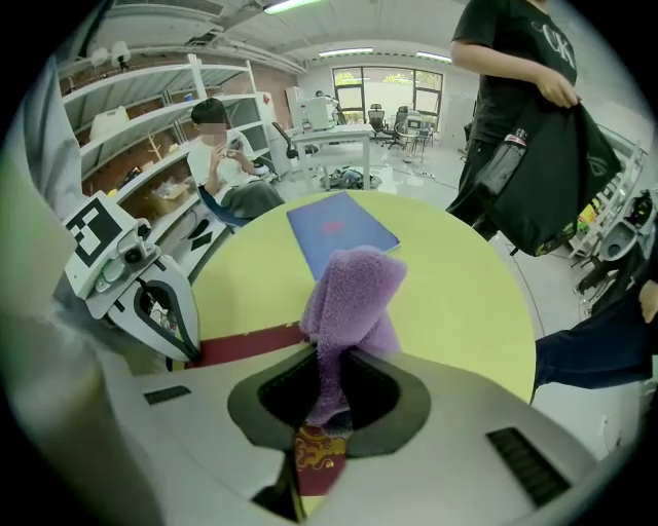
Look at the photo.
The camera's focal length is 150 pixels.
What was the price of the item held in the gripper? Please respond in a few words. The photo cannot tell.
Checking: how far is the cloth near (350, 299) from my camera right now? 0.10 m.
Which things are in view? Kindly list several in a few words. Table, cloth, blue folder or book, shelves, people, chairs, black bag
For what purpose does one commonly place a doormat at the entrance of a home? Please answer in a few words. Wiping dirt off shoes
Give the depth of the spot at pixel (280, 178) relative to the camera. 2.47 m.
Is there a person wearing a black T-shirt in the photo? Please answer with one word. Yes
